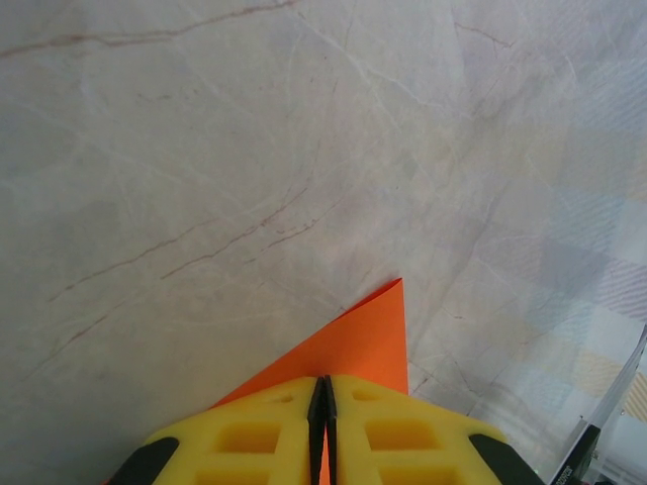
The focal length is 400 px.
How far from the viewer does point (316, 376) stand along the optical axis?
90 millimetres

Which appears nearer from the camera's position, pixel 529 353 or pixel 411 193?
pixel 411 193

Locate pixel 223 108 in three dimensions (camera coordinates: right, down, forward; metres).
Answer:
(-0.014, -0.020, 0.058)

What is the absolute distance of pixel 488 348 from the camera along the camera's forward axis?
158 millimetres

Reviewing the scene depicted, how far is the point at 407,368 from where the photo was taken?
0.391ft

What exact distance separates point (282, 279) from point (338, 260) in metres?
0.014

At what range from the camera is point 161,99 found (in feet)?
0.170

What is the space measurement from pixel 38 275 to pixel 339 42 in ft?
0.188

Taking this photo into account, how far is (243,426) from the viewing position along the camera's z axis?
0.070 meters

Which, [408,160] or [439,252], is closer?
[408,160]

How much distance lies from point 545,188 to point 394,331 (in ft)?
0.292

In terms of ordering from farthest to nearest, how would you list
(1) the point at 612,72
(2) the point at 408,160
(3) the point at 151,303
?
1. (1) the point at 612,72
2. (2) the point at 408,160
3. (3) the point at 151,303

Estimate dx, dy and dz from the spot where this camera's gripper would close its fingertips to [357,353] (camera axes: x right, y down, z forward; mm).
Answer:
(9, -8, 5)

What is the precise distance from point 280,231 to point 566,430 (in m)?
0.394

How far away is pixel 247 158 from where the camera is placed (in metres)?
0.063

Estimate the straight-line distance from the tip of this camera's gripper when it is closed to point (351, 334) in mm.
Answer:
15

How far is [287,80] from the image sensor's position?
63 millimetres

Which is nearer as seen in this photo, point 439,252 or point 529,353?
point 439,252

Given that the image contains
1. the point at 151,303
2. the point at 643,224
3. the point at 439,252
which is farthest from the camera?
the point at 643,224

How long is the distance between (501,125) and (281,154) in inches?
3.00

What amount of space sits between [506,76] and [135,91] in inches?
3.79

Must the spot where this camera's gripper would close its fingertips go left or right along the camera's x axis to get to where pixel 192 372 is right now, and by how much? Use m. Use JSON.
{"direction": "left", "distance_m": 0.022}

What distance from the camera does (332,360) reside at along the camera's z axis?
0.092 meters

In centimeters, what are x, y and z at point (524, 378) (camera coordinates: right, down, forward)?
(10.9, 7.1, 20.7)

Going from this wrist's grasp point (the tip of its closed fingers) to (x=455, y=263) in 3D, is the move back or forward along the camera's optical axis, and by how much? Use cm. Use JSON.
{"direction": "forward", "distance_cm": 2.6}

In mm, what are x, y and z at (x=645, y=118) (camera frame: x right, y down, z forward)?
(175, -67, 209)

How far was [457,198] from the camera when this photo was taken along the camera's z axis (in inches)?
4.24
